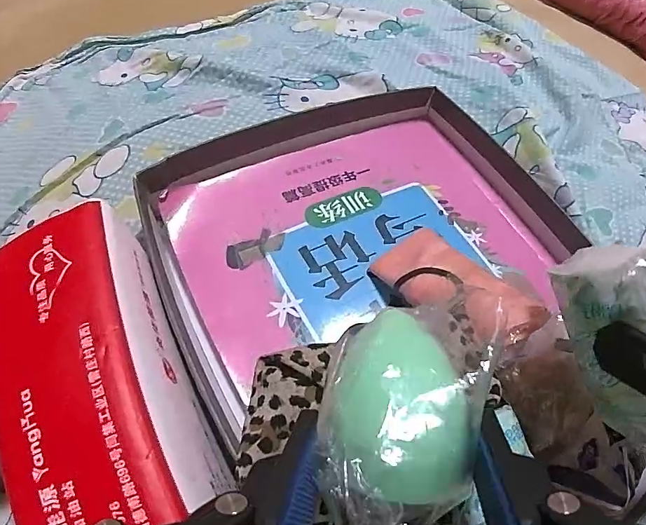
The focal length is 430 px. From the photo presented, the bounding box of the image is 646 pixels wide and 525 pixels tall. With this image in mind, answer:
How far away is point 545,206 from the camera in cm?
25.4

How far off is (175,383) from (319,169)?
17.9cm

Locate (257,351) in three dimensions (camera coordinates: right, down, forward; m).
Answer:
(-0.034, 0.045, 0.217)

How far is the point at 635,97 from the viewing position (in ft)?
1.23

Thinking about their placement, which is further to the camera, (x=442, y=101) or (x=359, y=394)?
(x=442, y=101)

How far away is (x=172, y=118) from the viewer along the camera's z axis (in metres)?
0.34

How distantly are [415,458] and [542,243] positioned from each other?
221 mm

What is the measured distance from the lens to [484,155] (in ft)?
0.95

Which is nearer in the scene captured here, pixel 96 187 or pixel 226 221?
pixel 226 221

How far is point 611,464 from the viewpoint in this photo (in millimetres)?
157

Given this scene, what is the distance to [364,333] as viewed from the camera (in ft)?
0.40

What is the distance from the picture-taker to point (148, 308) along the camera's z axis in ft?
0.56

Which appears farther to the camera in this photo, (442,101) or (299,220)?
(442,101)

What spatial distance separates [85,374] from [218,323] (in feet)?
0.33

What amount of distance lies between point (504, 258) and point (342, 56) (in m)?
0.26

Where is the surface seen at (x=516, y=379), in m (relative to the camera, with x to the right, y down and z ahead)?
(0.085, 0.051, 0.171)

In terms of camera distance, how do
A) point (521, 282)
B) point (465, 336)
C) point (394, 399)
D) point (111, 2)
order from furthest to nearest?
1. point (111, 2)
2. point (521, 282)
3. point (465, 336)
4. point (394, 399)

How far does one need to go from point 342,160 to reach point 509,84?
0.21 meters

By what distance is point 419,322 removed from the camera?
0.403 ft

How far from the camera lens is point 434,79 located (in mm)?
375

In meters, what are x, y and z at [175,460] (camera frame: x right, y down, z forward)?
(-0.048, 0.059, 0.117)

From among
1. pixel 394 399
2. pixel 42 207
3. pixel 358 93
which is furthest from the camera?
pixel 358 93

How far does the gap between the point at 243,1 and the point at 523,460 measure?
56.3 cm
